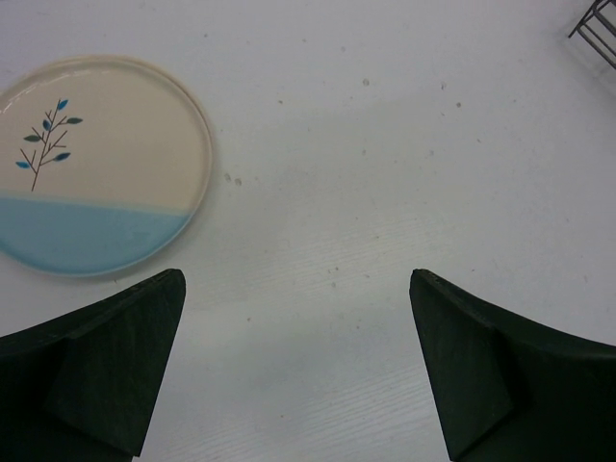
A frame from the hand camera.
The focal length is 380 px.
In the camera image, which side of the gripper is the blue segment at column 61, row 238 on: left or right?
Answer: Left.
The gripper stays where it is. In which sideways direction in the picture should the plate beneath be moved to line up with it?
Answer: Right.
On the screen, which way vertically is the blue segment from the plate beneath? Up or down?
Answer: Down.
